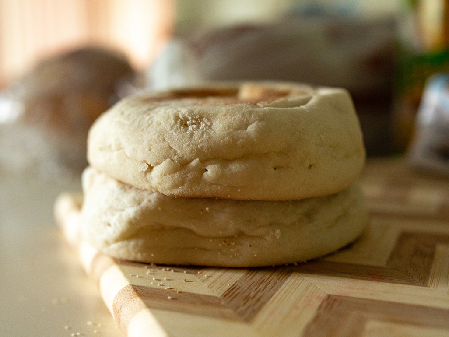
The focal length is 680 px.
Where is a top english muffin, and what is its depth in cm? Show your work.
Position in the image: (233, 142)
Endpoints: (87, 142), (361, 140)
Size in the image = sqrt((361 - 87)^2 + (142 - 140)^2) = 274 px
Actual size ≈ 9.3 cm
Distance from the camera = focal length * actual size / size in the image = 680 * 9.3 / 274 = 23.1 cm
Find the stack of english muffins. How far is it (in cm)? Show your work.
Position in the image: (225, 176)
Endpoints: (83, 187), (364, 163)
Size in the image = sqrt((364 - 83)^2 + (187 - 163)^2) = 282 px
Actual size ≈ 9.6 cm
Distance from the camera = focal length * actual size / size in the image = 680 * 9.6 / 282 = 23.1 cm
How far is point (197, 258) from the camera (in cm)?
23.3
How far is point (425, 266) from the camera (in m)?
0.239
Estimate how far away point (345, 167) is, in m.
0.241
